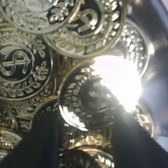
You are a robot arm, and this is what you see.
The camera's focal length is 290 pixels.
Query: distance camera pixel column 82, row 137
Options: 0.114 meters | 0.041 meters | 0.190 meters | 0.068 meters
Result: 0.114 meters
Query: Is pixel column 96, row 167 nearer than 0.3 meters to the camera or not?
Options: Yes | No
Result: Yes
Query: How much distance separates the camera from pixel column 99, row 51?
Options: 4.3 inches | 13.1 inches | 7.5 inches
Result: 4.3 inches
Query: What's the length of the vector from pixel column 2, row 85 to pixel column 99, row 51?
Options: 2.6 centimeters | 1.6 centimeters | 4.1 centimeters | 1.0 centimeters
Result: 4.1 centimeters
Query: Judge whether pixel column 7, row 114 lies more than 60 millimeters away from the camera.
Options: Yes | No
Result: Yes
